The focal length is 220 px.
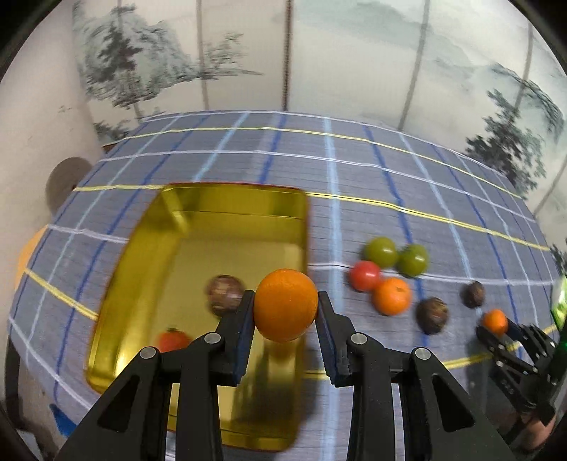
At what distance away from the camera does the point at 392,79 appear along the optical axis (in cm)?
58.9

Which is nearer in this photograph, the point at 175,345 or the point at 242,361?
the point at 242,361

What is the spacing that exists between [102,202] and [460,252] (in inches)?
23.22

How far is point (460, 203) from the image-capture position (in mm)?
314

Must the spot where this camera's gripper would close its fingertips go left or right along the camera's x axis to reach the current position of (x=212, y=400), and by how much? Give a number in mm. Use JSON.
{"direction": "left", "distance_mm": 20}

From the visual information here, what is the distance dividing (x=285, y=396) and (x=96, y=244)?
0.312m

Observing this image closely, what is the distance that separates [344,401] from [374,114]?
933mm

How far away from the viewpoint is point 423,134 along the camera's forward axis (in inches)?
28.46

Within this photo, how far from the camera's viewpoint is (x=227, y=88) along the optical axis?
2.673 ft

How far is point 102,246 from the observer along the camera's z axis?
0.228m

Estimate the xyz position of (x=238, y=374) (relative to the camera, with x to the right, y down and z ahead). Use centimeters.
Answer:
(-1.6, 4.8, 6.6)

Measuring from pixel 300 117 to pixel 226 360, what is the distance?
541 millimetres

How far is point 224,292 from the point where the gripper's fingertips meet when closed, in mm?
68

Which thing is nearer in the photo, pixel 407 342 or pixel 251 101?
pixel 407 342

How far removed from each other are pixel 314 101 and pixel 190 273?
0.812 m

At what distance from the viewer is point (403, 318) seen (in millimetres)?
188

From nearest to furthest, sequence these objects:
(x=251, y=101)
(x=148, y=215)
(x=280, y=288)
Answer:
1. (x=280, y=288)
2. (x=148, y=215)
3. (x=251, y=101)

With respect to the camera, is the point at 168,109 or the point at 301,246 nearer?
the point at 301,246

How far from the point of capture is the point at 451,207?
0.992 ft

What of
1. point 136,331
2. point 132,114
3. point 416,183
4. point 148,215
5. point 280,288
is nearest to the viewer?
point 280,288

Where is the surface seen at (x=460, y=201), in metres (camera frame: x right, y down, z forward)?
(0.345, -0.075, 0.317)

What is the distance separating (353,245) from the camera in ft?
0.799

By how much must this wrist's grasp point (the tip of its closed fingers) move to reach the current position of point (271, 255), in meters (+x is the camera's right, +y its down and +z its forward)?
(-0.013, -0.018, 0.102)

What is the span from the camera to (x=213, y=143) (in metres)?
0.387

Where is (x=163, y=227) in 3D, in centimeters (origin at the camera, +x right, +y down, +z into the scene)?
(-14.8, -1.6, 24.0)

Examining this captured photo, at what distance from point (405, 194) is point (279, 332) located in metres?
0.313

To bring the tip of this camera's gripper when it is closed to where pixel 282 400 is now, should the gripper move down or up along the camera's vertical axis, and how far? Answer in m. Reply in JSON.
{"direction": "down", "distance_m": 0.098}
